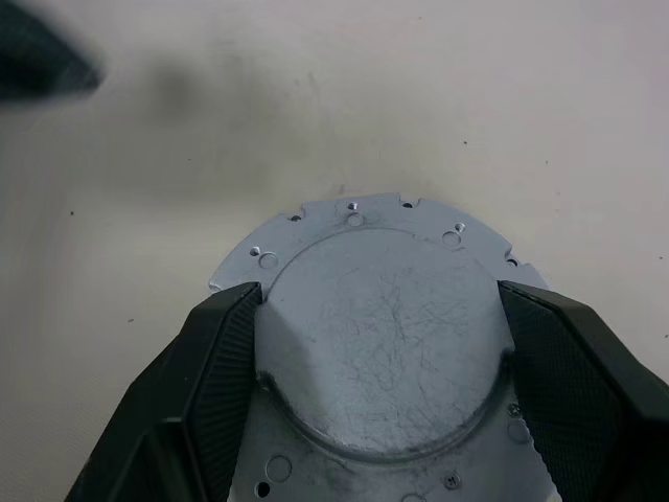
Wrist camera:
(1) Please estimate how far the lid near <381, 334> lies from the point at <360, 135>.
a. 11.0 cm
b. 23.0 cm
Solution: a. 11.0 cm
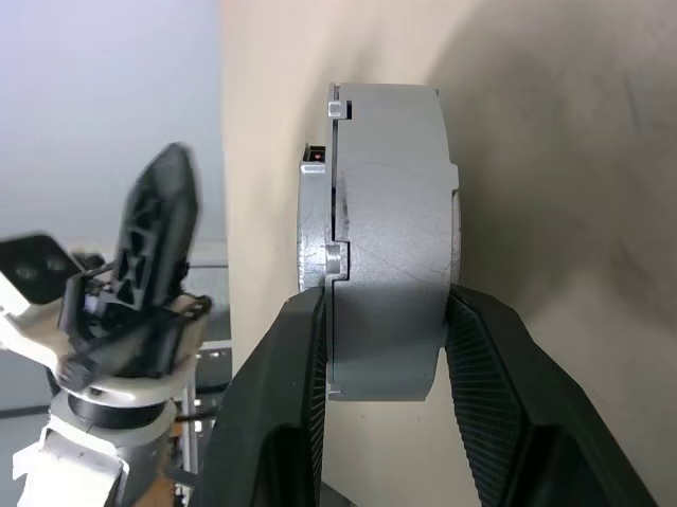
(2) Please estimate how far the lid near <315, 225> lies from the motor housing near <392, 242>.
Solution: 1.9 cm.
